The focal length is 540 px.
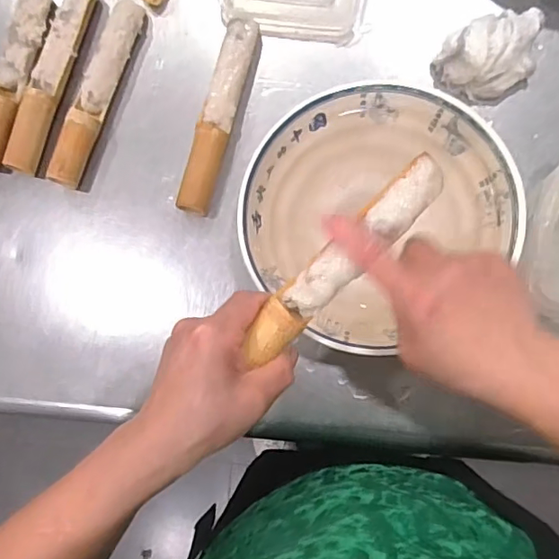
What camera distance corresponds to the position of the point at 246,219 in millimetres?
436

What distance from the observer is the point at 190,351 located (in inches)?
12.46

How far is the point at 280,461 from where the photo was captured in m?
0.848

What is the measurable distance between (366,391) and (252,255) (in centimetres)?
17.1

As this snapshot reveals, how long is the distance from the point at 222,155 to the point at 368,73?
173 mm

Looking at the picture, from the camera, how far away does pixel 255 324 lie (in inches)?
13.52

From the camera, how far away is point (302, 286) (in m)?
0.346

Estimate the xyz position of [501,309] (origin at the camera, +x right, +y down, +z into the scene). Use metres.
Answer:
(0.125, 0.017, 0.310)

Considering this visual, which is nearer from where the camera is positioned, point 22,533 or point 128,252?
point 22,533

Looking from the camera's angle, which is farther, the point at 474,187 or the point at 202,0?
the point at 202,0

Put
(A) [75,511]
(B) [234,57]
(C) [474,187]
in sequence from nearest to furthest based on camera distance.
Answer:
(A) [75,511]
(C) [474,187]
(B) [234,57]

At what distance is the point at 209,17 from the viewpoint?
574 mm

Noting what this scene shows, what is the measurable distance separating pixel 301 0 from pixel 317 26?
0.032m

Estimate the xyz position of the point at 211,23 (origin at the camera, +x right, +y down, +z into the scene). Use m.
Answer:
(-0.072, -0.268, 0.573)

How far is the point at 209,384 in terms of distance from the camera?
1.029ft

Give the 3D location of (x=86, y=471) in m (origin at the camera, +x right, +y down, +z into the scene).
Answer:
(-0.118, 0.117, 0.323)

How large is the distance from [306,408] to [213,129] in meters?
0.275

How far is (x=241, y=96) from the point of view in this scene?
1.770ft

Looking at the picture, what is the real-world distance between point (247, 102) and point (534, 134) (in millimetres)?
278

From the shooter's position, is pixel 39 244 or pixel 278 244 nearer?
pixel 278 244

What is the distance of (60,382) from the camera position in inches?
20.79

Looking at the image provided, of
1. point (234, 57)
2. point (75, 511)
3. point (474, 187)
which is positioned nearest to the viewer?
point (75, 511)

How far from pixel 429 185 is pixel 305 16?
12.65 inches
